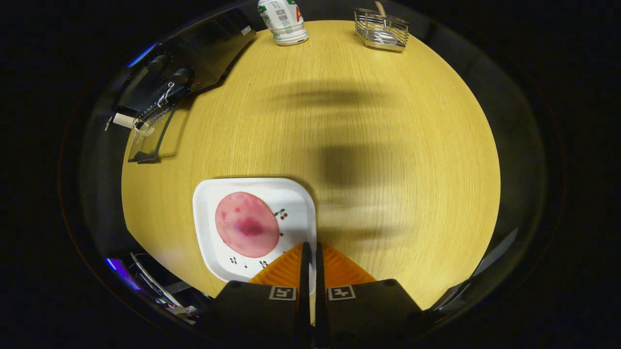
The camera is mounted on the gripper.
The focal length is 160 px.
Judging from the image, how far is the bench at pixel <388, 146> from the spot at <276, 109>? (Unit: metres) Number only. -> 0.136
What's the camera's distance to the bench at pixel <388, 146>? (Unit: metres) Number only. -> 0.142
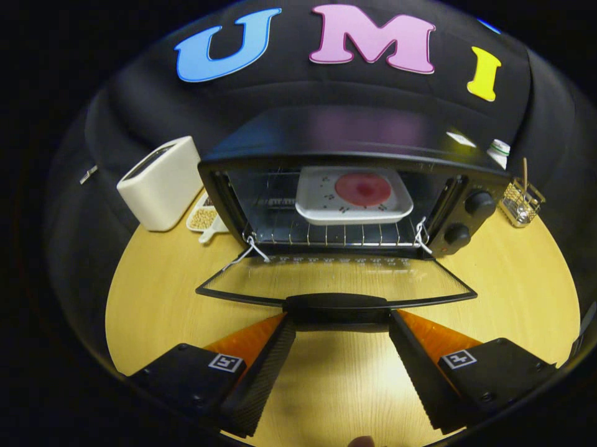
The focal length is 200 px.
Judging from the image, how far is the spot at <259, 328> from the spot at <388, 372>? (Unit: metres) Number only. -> 0.174
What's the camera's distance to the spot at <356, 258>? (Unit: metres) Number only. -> 0.270
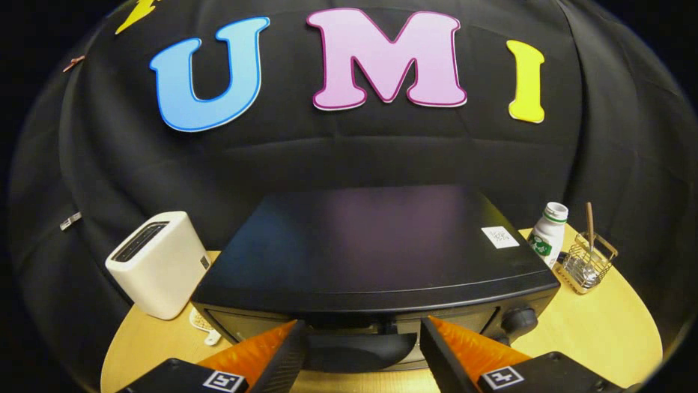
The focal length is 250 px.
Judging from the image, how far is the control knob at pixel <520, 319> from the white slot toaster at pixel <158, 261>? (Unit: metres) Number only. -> 0.513
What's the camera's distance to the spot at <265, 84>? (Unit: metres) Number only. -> 0.472
